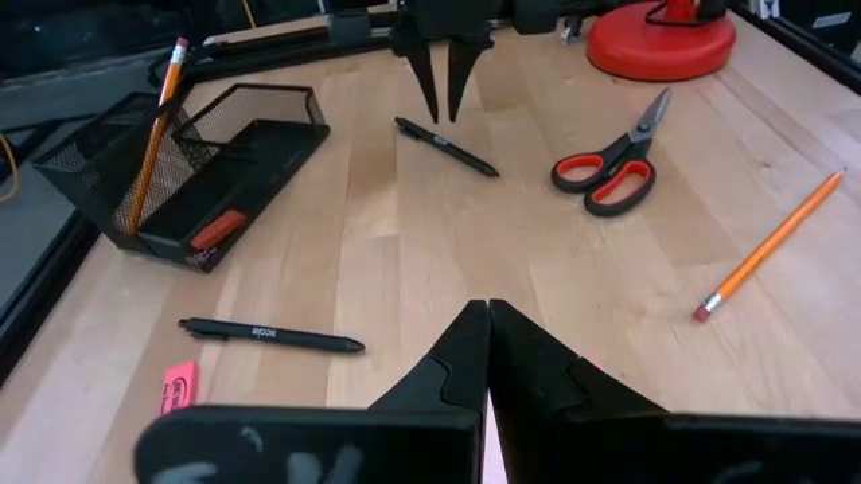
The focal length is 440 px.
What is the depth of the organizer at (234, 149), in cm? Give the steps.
Real span ≈ 14.2 cm
Edge pixels: (136, 93), (260, 211)
Span in the image = √((260 - 136)² + (211 - 93)²) = 171 px
Depth = focal length · real span / span in the image = 440 · 14.2 / 171 = 36.5 cm
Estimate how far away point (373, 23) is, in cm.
34.8
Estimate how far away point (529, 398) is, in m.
0.067
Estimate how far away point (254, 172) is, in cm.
38.0
